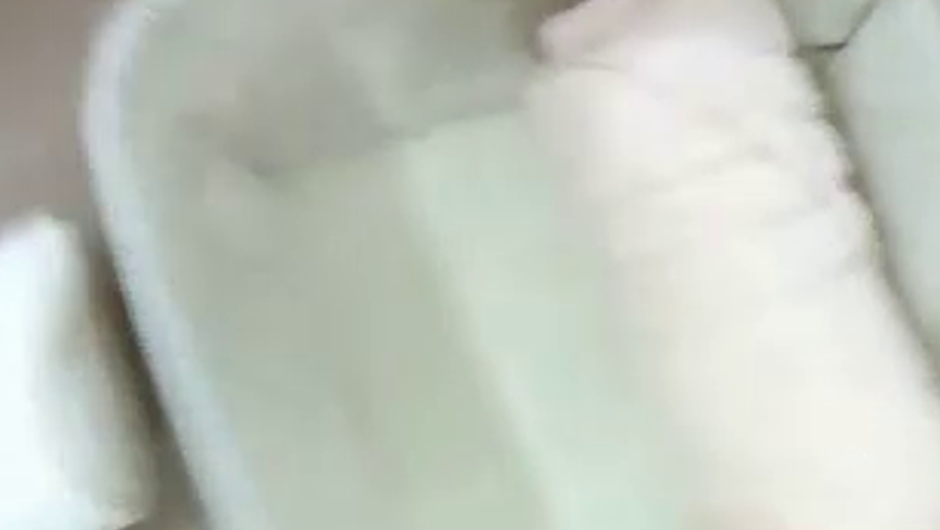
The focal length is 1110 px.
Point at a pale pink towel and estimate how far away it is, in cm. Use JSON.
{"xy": [834, 464], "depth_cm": 26.8}
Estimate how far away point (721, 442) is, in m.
0.27
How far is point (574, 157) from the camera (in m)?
0.26
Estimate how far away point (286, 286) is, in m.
0.30
